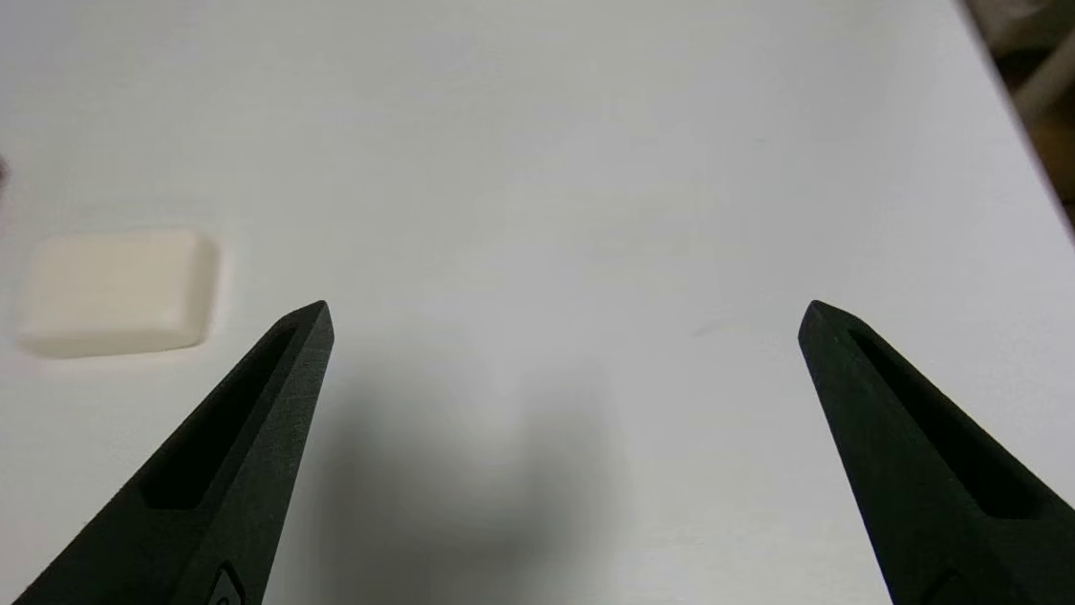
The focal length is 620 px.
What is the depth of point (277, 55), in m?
0.385
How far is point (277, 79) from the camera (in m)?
0.377
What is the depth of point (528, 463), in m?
0.282
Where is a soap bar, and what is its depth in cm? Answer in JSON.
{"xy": [117, 297], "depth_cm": 28.7}
